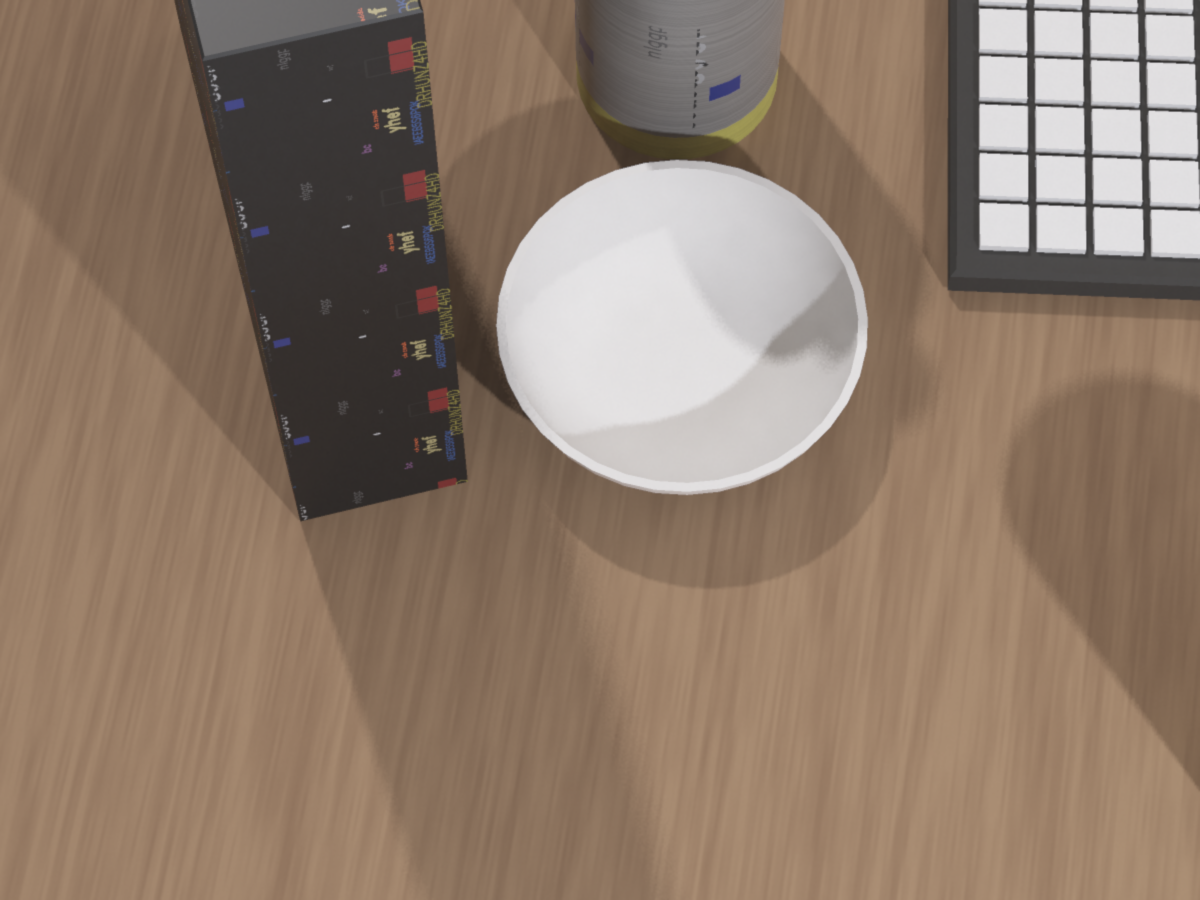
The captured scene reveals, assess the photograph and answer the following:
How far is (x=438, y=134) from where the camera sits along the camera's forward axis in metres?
1.141

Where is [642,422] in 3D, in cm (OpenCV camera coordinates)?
(1.4, -0.9, 109.1)

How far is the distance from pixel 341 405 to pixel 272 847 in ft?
0.463

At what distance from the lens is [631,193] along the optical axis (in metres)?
1.103

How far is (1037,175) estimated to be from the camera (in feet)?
3.655

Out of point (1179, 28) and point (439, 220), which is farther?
point (1179, 28)

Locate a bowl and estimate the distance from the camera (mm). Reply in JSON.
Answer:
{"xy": [682, 326], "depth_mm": 1105}

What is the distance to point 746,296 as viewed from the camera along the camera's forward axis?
1110 mm

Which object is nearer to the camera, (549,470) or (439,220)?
(439,220)

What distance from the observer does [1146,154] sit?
1.121 meters

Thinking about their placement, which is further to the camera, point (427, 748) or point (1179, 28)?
point (1179, 28)

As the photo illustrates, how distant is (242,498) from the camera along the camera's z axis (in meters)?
1.084

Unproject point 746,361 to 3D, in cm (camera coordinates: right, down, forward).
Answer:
(4.8, -2.9, 110.0)

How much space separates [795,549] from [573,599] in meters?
0.074

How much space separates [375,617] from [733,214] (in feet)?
0.592

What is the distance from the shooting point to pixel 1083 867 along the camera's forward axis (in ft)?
3.383

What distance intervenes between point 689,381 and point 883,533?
8.2 cm

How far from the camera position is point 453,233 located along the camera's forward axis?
1.125 m
